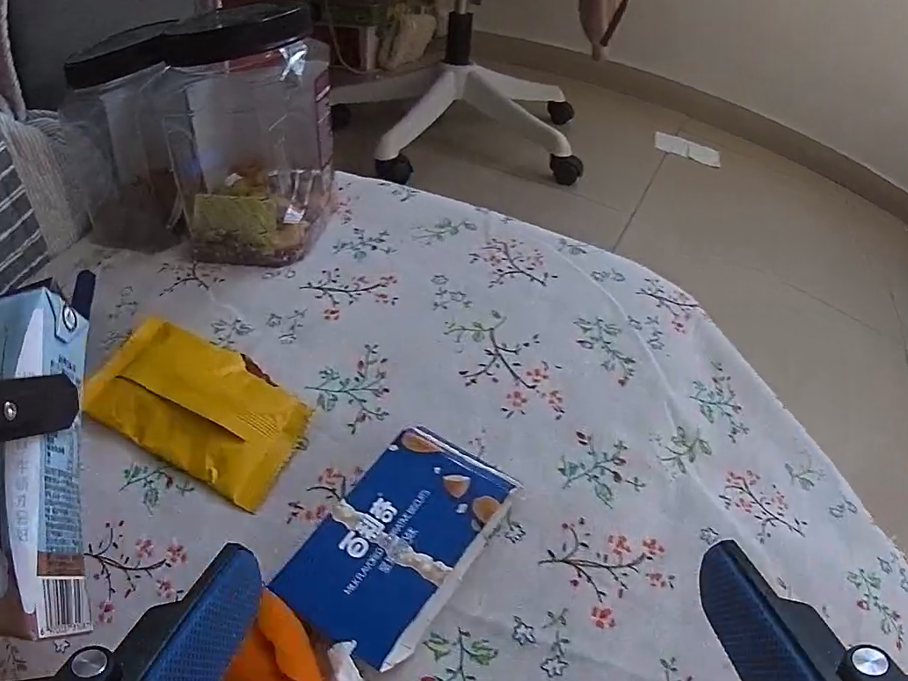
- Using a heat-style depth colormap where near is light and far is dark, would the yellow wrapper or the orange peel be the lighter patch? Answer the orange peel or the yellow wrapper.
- the orange peel
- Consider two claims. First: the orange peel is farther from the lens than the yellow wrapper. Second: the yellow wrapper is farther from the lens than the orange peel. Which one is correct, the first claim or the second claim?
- the second claim
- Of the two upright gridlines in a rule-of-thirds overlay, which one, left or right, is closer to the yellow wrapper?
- left
